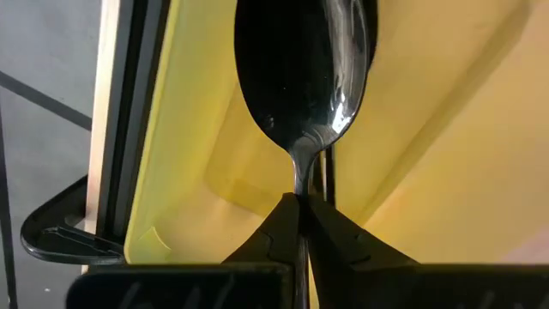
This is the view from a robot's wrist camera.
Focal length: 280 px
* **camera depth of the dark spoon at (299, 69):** 9.0 centimeters
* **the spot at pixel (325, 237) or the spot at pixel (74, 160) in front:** the spot at pixel (325, 237)
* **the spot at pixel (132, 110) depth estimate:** 14.9 centimeters
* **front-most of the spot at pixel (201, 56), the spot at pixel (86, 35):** the spot at pixel (201, 56)
